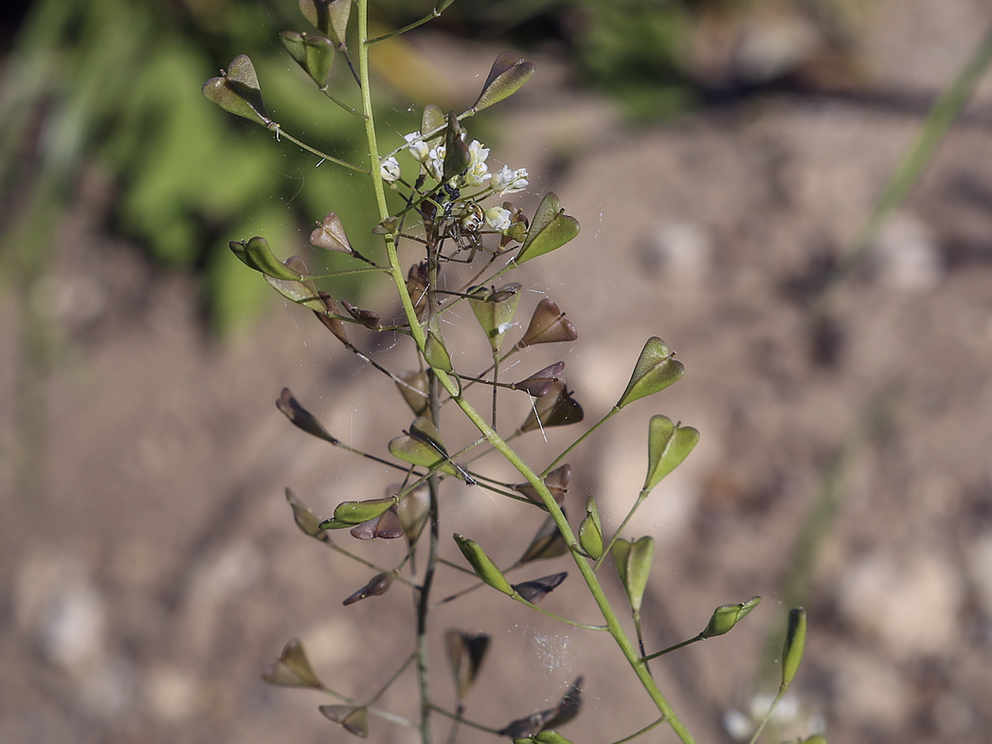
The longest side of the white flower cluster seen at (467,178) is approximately 1.2 cm.
